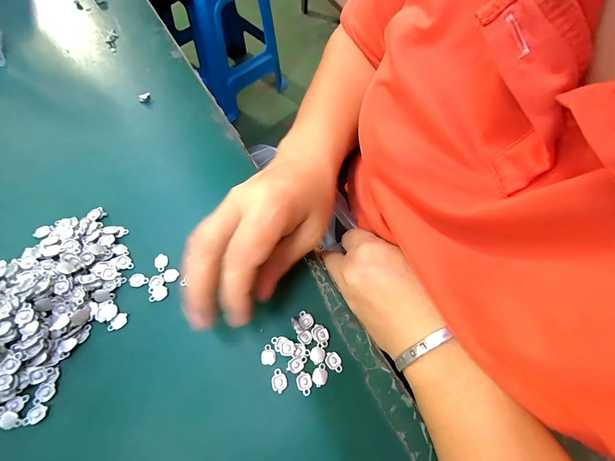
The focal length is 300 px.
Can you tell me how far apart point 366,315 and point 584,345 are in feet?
0.384

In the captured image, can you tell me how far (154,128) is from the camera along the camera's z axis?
309mm

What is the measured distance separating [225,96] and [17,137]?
99.5 cm

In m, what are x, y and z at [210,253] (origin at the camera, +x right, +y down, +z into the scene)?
(-0.054, 0.013, 0.169)

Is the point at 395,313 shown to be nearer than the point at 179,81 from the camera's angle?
Yes

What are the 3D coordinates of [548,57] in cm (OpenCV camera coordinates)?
(9.8, -7.0, 12.2)

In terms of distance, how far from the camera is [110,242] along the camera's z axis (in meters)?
0.237

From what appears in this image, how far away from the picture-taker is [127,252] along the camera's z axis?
238 millimetres

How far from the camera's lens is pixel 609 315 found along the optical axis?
108 millimetres

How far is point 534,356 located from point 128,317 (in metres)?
0.243

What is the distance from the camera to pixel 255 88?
1.258 metres

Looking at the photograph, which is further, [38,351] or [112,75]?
[112,75]

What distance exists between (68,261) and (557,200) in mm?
295

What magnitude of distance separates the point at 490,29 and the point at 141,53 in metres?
0.378

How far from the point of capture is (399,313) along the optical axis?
189mm

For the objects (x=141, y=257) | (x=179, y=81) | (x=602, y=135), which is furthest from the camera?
(x=179, y=81)

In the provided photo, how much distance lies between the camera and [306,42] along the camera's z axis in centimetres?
149.0

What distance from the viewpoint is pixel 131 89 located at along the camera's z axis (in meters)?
0.330

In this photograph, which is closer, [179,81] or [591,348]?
[591,348]

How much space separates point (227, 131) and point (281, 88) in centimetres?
122.5

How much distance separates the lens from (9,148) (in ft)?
0.932

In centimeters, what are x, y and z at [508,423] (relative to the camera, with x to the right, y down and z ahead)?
(10.0, 9.6, 15.0)

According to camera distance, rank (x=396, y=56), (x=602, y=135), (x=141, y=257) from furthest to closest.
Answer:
(x=141, y=257) > (x=396, y=56) > (x=602, y=135)
